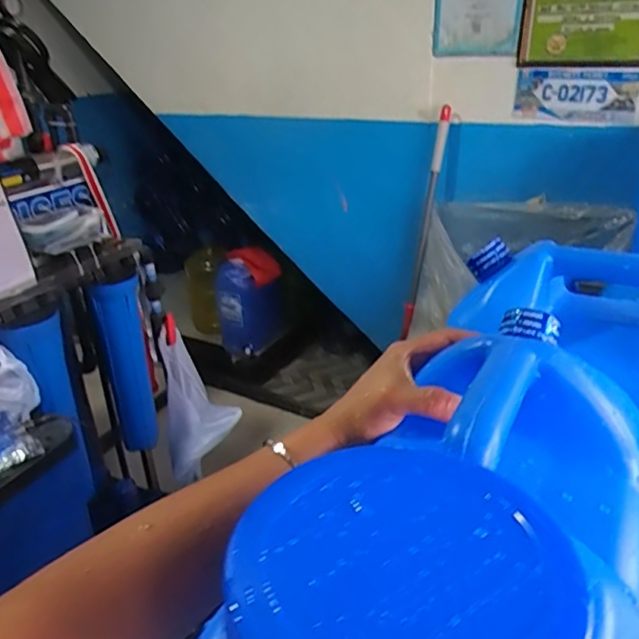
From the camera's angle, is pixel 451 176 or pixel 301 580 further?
pixel 451 176

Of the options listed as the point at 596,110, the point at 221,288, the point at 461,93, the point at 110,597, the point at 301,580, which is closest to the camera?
the point at 301,580

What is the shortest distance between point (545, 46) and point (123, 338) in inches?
55.78

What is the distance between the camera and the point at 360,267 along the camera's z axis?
2.482m

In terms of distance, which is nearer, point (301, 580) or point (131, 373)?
point (301, 580)

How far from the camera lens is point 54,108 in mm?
1373

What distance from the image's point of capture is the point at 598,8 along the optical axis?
4.626 ft

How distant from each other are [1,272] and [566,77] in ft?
5.007

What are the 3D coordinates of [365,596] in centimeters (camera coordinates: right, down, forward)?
(1.4, 8.6, 17.6)

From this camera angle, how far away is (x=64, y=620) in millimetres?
296

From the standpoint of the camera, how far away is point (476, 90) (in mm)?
1642

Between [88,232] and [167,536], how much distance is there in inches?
44.58

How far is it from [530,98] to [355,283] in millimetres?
1160

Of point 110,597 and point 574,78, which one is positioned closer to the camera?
point 110,597

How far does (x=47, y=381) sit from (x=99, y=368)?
415 millimetres

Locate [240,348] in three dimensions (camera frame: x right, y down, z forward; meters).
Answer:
(-0.376, 0.137, 2.631)

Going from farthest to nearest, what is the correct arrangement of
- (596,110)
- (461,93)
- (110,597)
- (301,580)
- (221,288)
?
(221,288)
(461,93)
(596,110)
(110,597)
(301,580)

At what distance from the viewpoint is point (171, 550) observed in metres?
0.326

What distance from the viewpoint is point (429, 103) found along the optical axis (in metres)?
1.738

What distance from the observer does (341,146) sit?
208.4cm

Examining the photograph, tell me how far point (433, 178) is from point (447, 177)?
43mm

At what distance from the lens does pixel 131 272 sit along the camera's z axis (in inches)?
56.84

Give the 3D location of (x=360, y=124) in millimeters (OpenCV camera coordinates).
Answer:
(152, -720, 2023)
